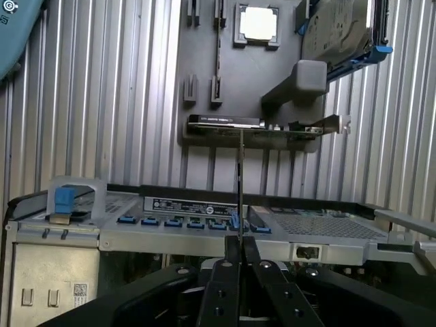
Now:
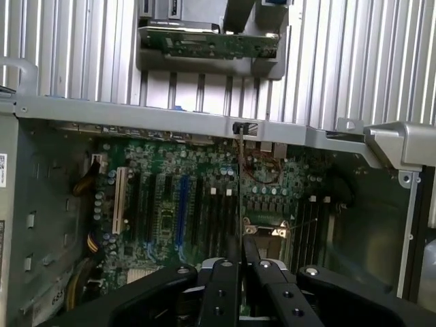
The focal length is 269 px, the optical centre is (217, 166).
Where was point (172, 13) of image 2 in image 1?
[215, 97]
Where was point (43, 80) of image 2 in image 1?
[88, 157]
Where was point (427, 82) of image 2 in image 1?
out of view
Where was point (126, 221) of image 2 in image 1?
hidden
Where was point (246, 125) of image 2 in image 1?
[309, 249]
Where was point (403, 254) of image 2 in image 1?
out of view
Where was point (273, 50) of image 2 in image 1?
[314, 137]
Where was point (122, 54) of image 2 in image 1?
[163, 130]
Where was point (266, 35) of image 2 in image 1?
[310, 130]
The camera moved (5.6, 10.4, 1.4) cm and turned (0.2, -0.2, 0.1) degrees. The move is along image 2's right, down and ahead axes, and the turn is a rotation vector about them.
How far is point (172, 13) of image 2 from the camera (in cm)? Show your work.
Match in image 1: (215, 97)
Lens distortion: small
Corrected for the turn = (215, 97) rotated by (-0.2, 0.2, -0.1) degrees = (216, 98)
Disparity in y = 98 - 13 = 85 px
Pixels from centre = 98 - 166 = -68 px
Depth = (focal length * move down - pixels from centre * move ahead) / disparity = (269 * 10.4 - (-68) * 1.4) / 85 = (2797.6 - (-95.2)) / 85 = 2892.8 / 85 = 34.0 cm
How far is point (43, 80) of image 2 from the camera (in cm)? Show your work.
Match in image 1: (88, 157)
Lens distortion: small
Corrected for the turn = (88, 157) rotated by (-0.2, 0.2, -0.1) degrees = (89, 158)
Disparity in y = 158 - 80 = 78 px
Pixels from centre = 158 - 166 = -8 px
Depth = (focal length * move down - pixels from centre * move ahead) / disparity = (269 * 10.4 - (-8) * 1.4) / 78 = (2797.6 - (-11.2)) / 78 = 2808.8 / 78 = 36.0 cm
